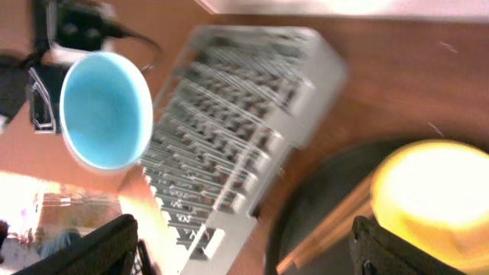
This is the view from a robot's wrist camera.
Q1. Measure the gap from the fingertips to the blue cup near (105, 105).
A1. 224mm

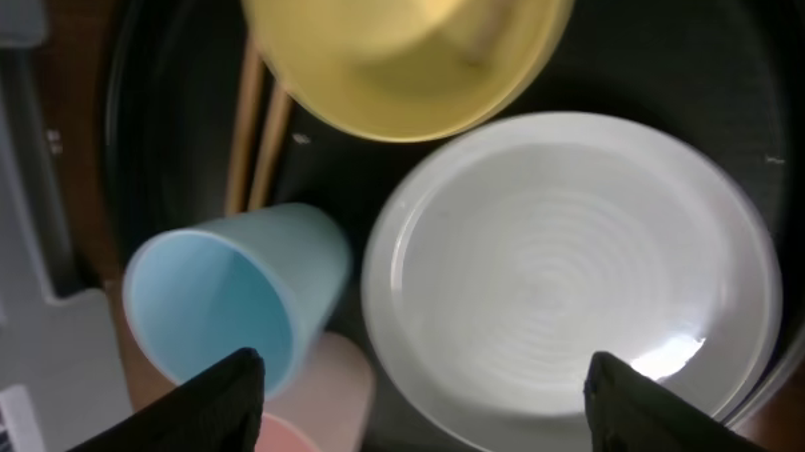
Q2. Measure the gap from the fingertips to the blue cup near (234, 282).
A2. 160mm

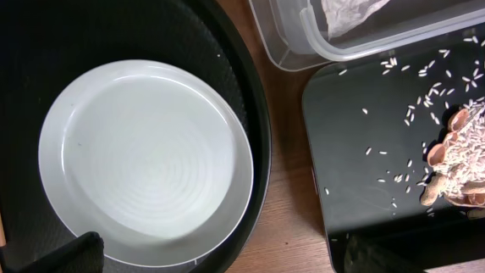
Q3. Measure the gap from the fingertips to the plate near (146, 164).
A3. 175mm

